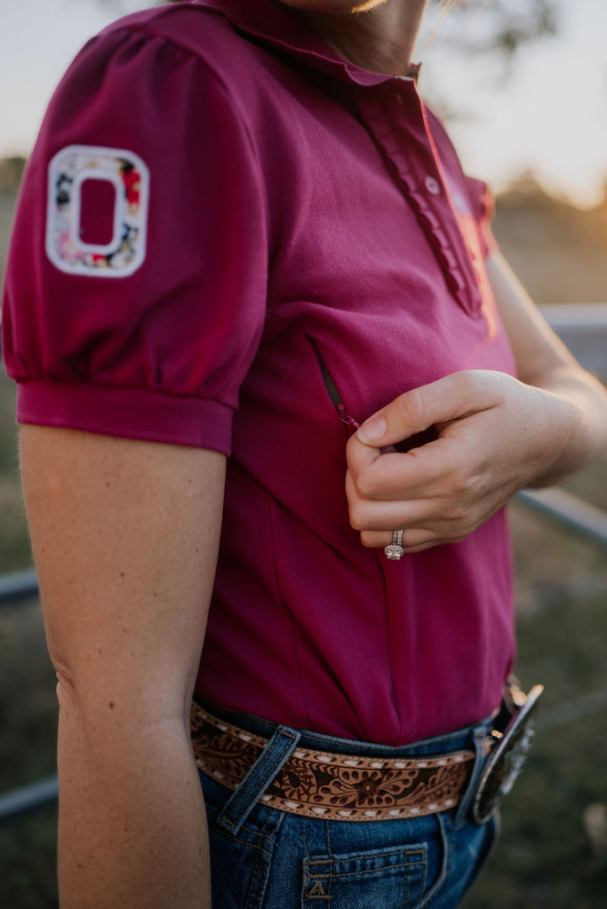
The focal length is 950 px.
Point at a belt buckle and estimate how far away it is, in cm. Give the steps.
Position in the image: (505, 757)
Opposite edges: (478, 823), (538, 684)
Span in the image = √((538 − 478)² + (823 − 684)²) = 151 px
Real span ≈ 10.2 cm
Distance from the camera = focal length × real span / span in the image = 950 × 10.2 / 151 = 64.2 cm
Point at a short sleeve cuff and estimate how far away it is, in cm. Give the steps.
Position in the image: (126, 414)
Opposite edges: (17, 399), (230, 428)
Span in the image = √((230 − 17)² + (428 − 399)²) = 215 px
Real span ≈ 10.0 cm
Distance from the camera = focal length × real span / span in the image = 950 × 10.0 / 215 = 44.2 cm
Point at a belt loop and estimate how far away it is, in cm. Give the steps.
Position in the image: (259, 778)
Opposite edges: (225, 827), (293, 729)
Span in the image = √((293 − 225)² + (827 − 729)²) = 119 px
Real span ≈ 7.0 cm
Distance from the camera = focal length × real span / span in the image = 950 × 7.0 / 119 = 55.9 cm
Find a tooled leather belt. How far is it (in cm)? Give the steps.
Position in the image: (333, 777)
Opposite edges: (194, 752), (461, 795)
Span in the image = √((461 − 194)² + (795 − 752)²) = 270 px
Real span ≈ 16.2 cm
Distance from the camera = focal length × real span / span in the image = 950 × 16.2 / 270 = 57.0 cm
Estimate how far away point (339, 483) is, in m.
0.539
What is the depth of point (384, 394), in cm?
52.4
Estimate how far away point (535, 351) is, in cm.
78.9
